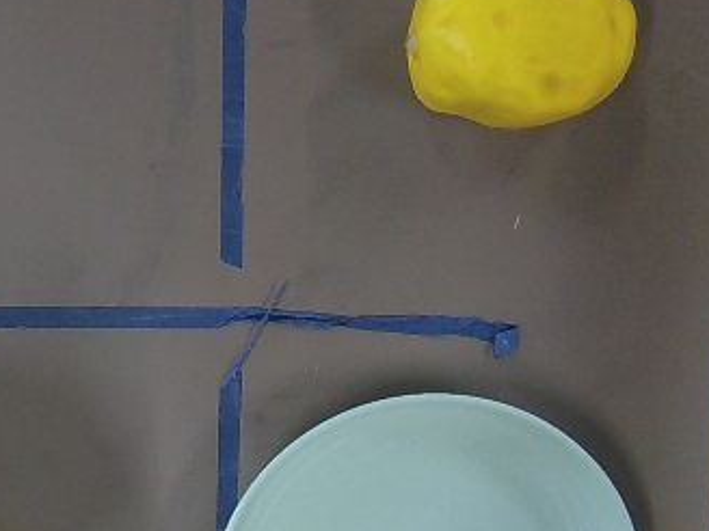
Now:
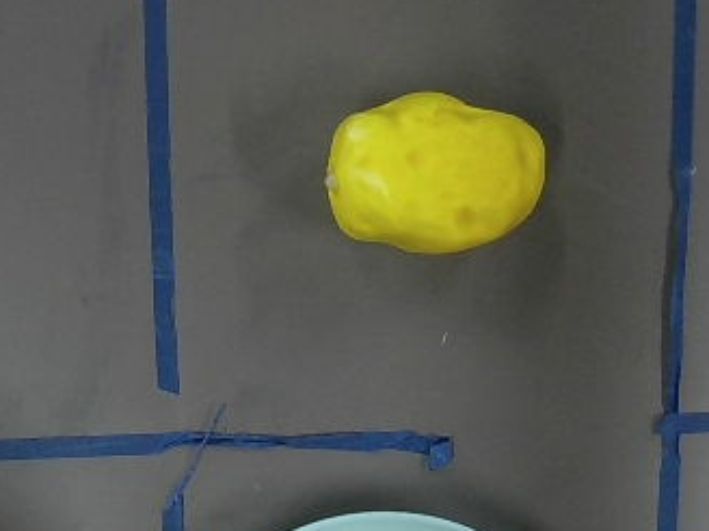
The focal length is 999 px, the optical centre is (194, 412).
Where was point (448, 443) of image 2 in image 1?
[514, 331]
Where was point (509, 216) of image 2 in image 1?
[595, 87]
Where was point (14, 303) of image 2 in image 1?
[80, 166]
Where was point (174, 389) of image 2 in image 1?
[237, 263]
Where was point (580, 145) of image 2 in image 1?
[671, 24]
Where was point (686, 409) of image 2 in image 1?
out of view
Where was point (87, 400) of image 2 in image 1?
[149, 270]
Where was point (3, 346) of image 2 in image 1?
[67, 211]
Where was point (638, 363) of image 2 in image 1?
out of view
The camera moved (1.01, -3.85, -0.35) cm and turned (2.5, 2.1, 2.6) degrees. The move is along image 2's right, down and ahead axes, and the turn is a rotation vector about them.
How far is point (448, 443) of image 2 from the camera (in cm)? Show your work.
Same point in image 1: (514, 331)
Lens distortion: small
Corrected for the turn = (514, 331) rotated by (-2.5, -2.1, -2.6) degrees = (470, 362)
Disparity in y = 362 − 443 = -81 px
Pixels from centre = 362 − 412 = -50 px
Depth = (focal length × move down − pixels from centre × move ahead) ÷ disparity = (999 × (-3.85) − (-50) × (-0.35)) ÷ (-81) = (-3846.15 − 17.5) ÷ (-81) = -3863.65 ÷ (-81) = 47.7 cm
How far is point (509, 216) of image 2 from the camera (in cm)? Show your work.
Same point in image 1: (595, 87)
Lens distortion: small
Corrected for the turn = (595, 87) rotated by (-2.5, -2.1, -2.6) degrees = (534, 122)
Disparity in y = 122 − 216 = -94 px
Pixels from centre = 122 − 412 = -290 px
Depth = (focal length × move down − pixels from centre × move ahead) ÷ disparity = (999 × (-3.85) − (-290) × (-0.35)) ÷ (-94) = (-3846.15 − 101.5) ÷ (-94) = -3947.65 ÷ (-94) = 42.0 cm
